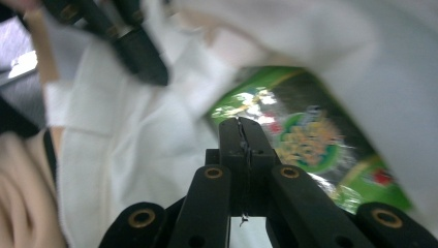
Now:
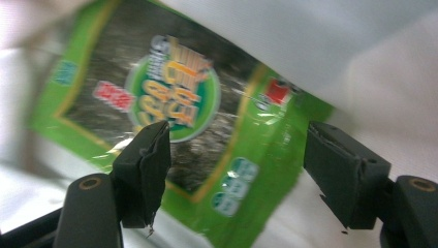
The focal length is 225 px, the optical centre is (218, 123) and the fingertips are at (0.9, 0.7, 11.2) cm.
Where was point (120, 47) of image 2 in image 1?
[287, 98]
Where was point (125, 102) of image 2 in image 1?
[275, 130]
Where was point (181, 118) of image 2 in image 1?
[308, 158]
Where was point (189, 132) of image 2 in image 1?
[309, 170]
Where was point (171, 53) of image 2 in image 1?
[319, 118]
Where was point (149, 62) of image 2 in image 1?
[301, 116]
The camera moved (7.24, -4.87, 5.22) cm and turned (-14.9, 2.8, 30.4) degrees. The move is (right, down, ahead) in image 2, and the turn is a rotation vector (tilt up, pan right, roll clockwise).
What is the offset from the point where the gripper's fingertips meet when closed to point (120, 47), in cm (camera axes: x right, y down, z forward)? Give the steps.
Same point in image 1: (287, 98)
Lens distortion: small
With the camera's turn undone = (287, 98) rotated by (14.9, -2.8, -30.4) degrees = (241, 7)
Shift in x = 241 − 120 = 121 px
Pixels from centre = 241 − 218 = 23 px
Depth = (focal length × move right − pixels from centre × move ahead) ÷ shift = (225 × 7.24 − 23 × 5.22) ÷ 121 = (1629 − 120.06) ÷ 121 = 1508.94 ÷ 121 = 12.5 cm
Right of the camera = (x − centre x) × depth ÷ focal length = (120 − 218) × 12.5 ÷ 225 = -5.4 cm
Down from the camera = (y − centre y) × depth ÷ focal length = (47 − 123) × 12.5 ÷ 225 = -4.2 cm
From the fingertips = (right, down, depth) − fingertips = (-5.4, -4.2, 12.5) − (0.9, 0.7, 11.2) = (-6.3, -4.9, 1.3) cm
Would the fingertips close on that exact spot? no
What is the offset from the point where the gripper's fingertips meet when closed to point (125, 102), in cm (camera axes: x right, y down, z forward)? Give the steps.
Same point in image 1: (275, 130)
Lens distortion: small
With the camera's turn undone = (275, 130) rotated by (14.9, -2.8, -30.4) degrees = (246, 45)
Shift in x = 246 − 125 = 121 px
Pixels from centre = 246 − 218 = 28 px
Depth = (focal length × move right − pixels from centre × move ahead) ÷ shift = (225 × 7.24 − 28 × 5.22) ÷ 121 = (1629 − 146.16) ÷ 121 = 1482.84 ÷ 121 = 12.3 cm
Right of the camera = (x − centre x) × depth ÷ focal length = (125 − 218) × 12.3 ÷ 225 = -5.1 cm
Down from the camera = (y − centre y) × depth ÷ focal length = (102 − 123) × 12.3 ÷ 225 = -1.1 cm
From the fingertips = (right, down, depth) − fingertips = (-5.1, -1.1, 12.3) − (0.9, 0.7, 11.2) = (-6.0, -1.8, 1.1) cm
Would the fingertips close on that exact spot? no
